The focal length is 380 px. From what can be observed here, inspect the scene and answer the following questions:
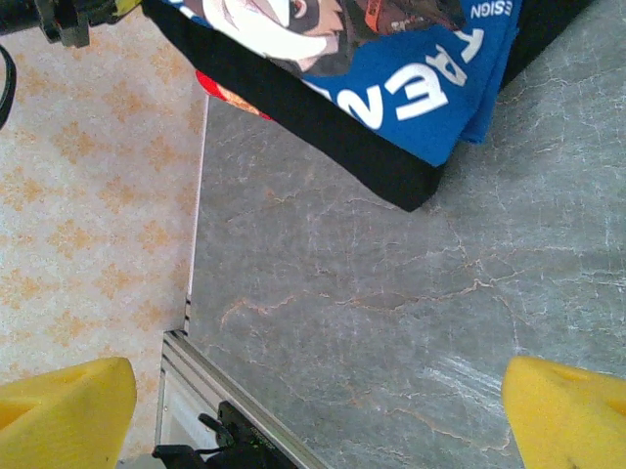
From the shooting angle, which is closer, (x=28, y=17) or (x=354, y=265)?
(x=28, y=17)

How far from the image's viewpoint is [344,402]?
1.277 ft

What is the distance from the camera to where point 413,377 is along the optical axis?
0.33m

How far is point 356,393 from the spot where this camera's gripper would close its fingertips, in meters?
0.31

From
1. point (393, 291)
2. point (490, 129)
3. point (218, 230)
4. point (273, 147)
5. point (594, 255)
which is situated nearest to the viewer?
point (594, 255)

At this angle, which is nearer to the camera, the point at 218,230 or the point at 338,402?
the point at 338,402

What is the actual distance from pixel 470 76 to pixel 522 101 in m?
0.06

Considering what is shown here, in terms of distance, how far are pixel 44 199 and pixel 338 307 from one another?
0.45 m

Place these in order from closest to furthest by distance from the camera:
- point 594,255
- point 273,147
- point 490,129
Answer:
point 594,255 < point 490,129 < point 273,147

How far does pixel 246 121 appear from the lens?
0.50 metres

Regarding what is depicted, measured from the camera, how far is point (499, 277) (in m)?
0.28

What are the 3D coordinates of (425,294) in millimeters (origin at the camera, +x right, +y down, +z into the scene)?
(92, 53, 322)

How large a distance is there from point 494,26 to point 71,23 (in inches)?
9.80

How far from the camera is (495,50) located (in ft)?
0.77

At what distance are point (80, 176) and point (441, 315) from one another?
0.54 meters

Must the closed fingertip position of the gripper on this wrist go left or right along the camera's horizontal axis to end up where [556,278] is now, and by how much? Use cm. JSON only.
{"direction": "right", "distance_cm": 15.9}

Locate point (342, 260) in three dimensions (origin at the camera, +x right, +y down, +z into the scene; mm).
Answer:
(26, 29, 388)

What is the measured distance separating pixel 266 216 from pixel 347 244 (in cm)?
13.6

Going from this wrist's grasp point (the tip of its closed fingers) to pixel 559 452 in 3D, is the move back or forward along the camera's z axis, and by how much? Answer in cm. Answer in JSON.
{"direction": "back", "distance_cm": 2.0}

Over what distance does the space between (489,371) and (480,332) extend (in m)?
0.03

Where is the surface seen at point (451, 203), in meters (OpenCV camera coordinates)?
(0.107, -0.022, 0.305)

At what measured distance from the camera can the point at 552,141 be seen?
10.00 inches

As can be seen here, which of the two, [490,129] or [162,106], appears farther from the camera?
[162,106]

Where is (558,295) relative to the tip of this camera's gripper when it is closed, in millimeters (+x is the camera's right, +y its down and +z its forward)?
(161, 8, 159)

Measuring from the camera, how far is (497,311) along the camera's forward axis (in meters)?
0.28

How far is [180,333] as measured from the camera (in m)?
0.69

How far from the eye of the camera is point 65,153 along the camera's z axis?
0.54 m
